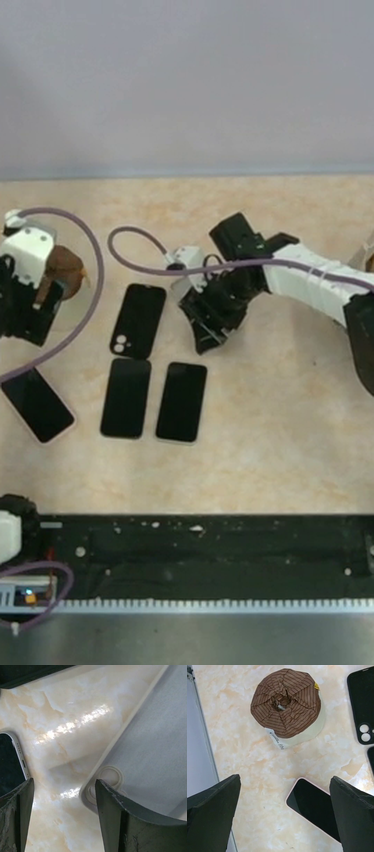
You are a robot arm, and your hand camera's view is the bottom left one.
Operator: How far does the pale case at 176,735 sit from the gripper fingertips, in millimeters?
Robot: Estimated at 95mm.
